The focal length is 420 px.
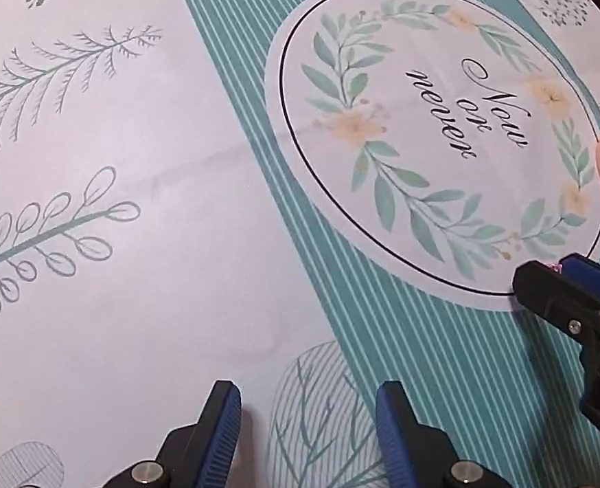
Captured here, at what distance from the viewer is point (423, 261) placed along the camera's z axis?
6.40 inches

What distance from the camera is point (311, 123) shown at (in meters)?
0.174

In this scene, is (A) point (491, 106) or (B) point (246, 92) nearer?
(B) point (246, 92)

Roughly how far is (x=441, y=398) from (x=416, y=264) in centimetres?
5.3

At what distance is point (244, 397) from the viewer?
0.445ft

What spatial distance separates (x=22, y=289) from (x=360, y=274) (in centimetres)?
12.9

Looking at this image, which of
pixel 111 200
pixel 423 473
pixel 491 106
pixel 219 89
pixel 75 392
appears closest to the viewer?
pixel 423 473

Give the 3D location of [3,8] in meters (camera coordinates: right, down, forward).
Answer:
(-0.174, -0.143, 0.174)

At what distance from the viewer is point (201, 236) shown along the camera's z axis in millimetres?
151

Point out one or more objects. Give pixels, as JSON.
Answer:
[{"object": "pink stone", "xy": [553, 265]}]

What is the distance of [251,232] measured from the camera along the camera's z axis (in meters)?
0.155

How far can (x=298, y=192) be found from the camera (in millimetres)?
163

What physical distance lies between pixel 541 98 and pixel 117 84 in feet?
0.742

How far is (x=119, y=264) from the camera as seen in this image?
143mm

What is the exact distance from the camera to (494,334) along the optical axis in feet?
0.517

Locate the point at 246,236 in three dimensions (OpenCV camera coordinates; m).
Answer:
(-0.020, -0.003, 0.154)

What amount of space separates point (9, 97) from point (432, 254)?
8.05 inches
